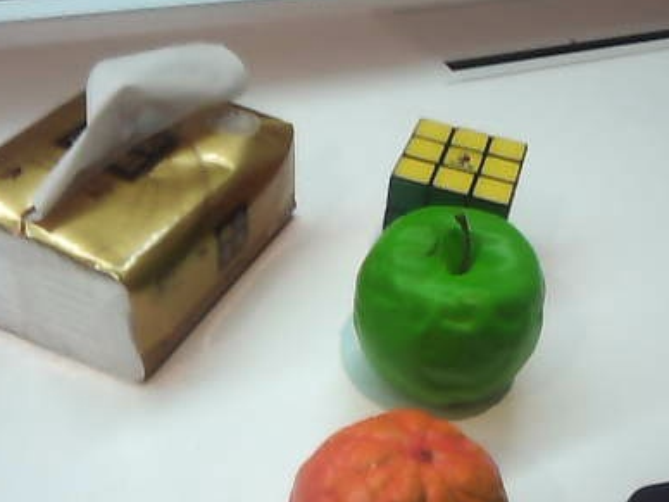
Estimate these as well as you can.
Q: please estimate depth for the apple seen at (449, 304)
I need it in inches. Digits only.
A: 11.3
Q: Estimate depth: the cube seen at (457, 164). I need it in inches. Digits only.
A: 14.6
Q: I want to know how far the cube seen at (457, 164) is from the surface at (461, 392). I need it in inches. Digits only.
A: 4.7
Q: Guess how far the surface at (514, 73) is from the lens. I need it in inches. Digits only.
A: 22.4
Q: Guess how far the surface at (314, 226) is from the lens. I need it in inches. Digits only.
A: 16.6
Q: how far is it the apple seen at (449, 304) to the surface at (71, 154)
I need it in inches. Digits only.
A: 6.0
